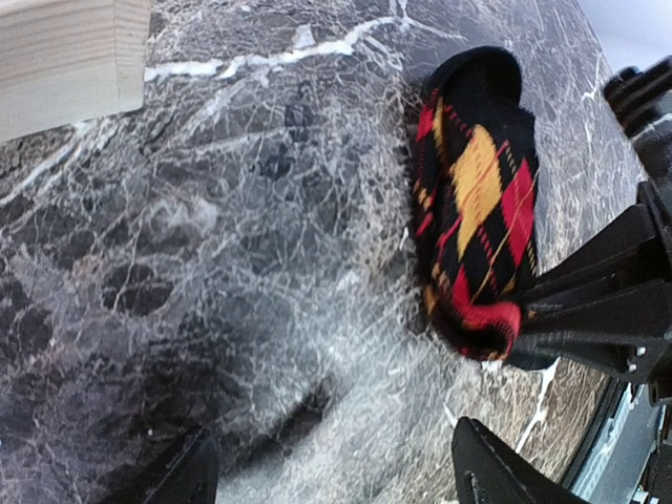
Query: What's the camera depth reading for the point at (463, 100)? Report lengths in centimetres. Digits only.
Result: 14.0
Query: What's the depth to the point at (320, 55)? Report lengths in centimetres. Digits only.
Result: 12.0
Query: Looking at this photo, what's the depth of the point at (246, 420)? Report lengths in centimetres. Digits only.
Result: 10.2
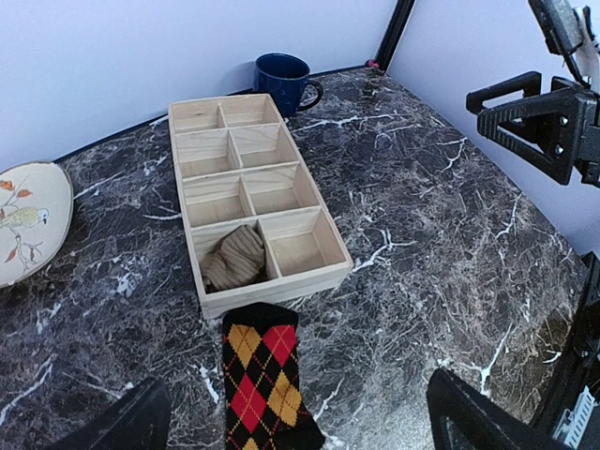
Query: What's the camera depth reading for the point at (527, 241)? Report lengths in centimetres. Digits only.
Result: 48.3
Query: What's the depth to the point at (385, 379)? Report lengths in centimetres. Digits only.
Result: 31.6
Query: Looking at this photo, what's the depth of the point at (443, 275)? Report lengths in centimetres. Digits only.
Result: 40.8
